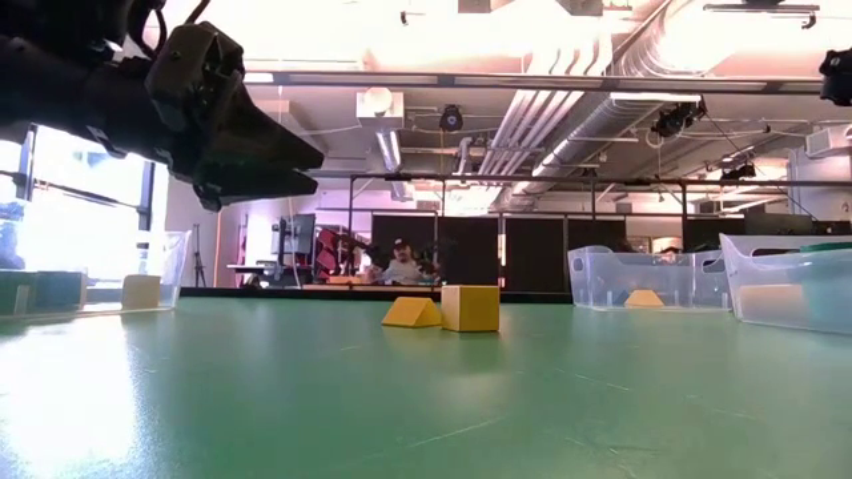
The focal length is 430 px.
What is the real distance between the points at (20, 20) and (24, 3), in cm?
1.4
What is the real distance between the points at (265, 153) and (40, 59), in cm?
14.8
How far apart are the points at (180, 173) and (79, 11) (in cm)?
11.4
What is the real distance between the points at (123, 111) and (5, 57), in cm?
7.1
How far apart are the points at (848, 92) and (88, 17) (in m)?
0.54
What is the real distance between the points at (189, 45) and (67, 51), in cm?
11.7
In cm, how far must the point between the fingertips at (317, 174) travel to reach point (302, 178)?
2.6
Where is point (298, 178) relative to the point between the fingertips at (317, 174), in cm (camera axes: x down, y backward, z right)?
0.1, -1.9, -2.0
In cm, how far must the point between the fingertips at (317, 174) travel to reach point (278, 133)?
4.8
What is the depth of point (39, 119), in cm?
28.7
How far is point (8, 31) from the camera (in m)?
0.29
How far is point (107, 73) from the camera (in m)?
0.29
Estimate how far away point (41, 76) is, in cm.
27.4
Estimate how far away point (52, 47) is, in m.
0.28
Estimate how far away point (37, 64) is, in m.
0.27
